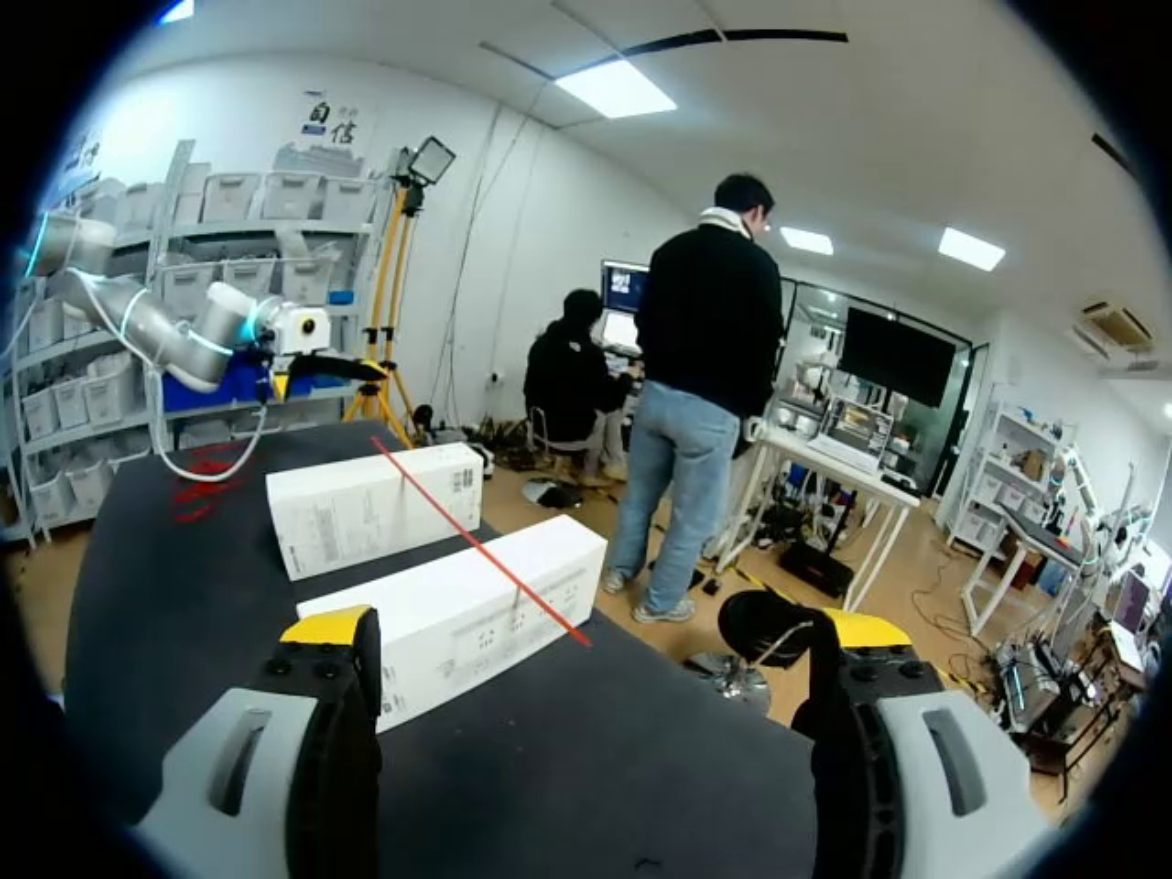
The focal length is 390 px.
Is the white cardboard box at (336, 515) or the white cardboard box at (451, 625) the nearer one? white cardboard box at (451, 625)
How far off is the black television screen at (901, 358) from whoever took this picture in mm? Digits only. 1408
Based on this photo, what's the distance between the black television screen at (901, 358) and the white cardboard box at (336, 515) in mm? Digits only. 2126
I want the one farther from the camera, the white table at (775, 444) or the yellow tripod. yellow tripod
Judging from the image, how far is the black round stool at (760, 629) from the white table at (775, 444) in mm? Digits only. 943
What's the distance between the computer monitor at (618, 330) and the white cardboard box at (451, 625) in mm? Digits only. 2584
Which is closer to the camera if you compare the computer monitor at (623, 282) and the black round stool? black round stool
